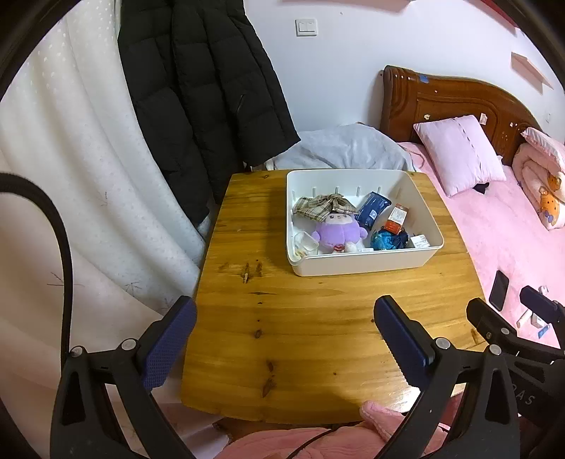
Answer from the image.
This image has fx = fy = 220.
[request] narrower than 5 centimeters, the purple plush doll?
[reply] no
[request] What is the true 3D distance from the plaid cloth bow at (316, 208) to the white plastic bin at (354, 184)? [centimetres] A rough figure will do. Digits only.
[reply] 15
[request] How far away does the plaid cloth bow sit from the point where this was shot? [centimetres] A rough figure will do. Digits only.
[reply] 44
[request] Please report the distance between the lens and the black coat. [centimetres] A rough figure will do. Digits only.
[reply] 44
